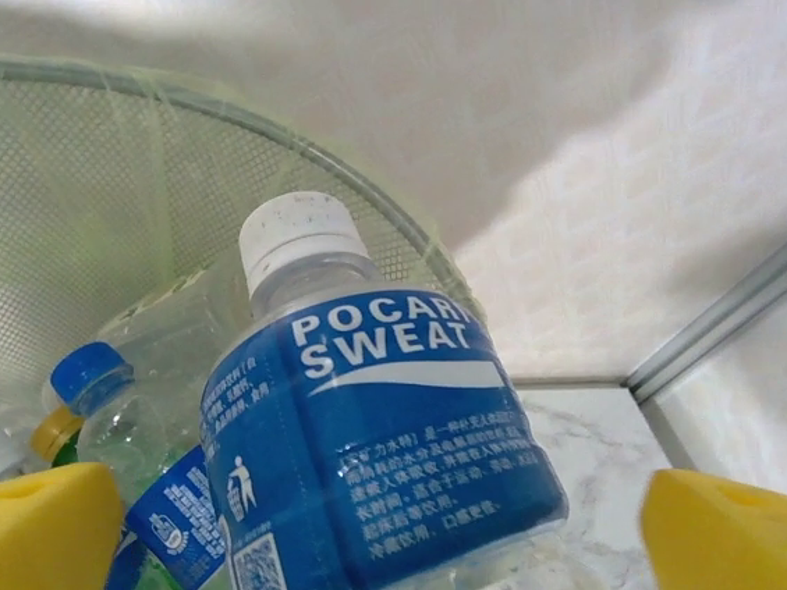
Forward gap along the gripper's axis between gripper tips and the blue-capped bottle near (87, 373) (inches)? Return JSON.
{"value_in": 4.7}
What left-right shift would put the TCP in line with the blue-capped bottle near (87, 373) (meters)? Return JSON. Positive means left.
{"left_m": 0.125}
